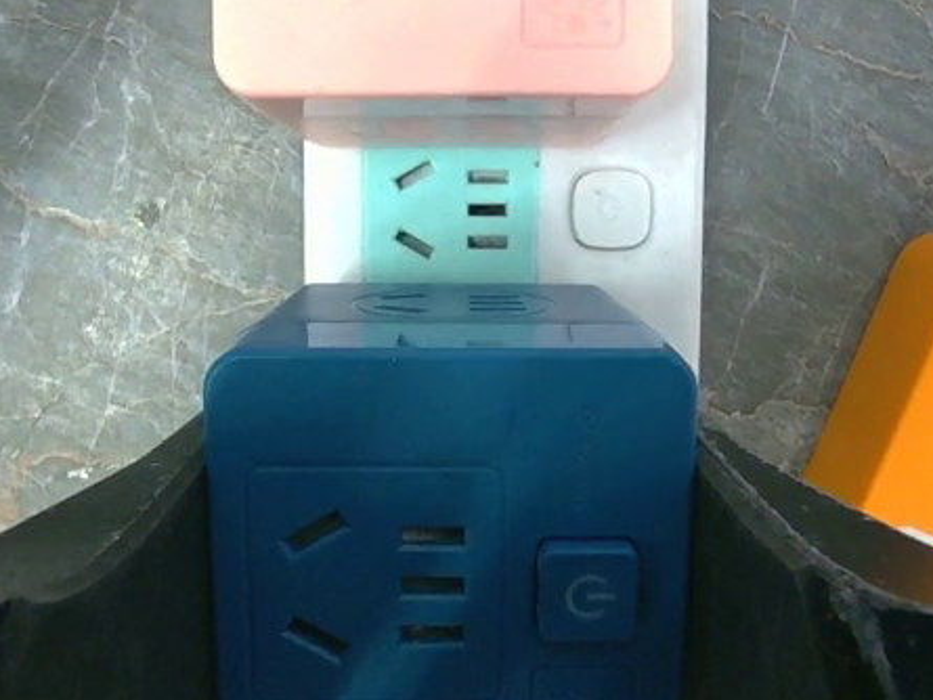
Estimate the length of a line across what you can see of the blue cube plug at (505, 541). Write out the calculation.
True size ~ 5.7 cm
Opposite edges: (212, 541), (688, 541)
Size in the image = 688 - 212 = 476 px
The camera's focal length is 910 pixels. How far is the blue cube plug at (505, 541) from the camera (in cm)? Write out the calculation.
Depth = focal length * true size / size in the image = 910 * 5.7 / 476 = 10.9 cm
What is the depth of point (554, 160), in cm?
17.4
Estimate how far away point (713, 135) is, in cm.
20.4
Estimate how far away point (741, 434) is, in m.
0.210
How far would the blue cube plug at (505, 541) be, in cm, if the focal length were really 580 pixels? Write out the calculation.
Depth = focal length * true size / size in the image = 580 * 5.7 / 476 = 6.9 cm
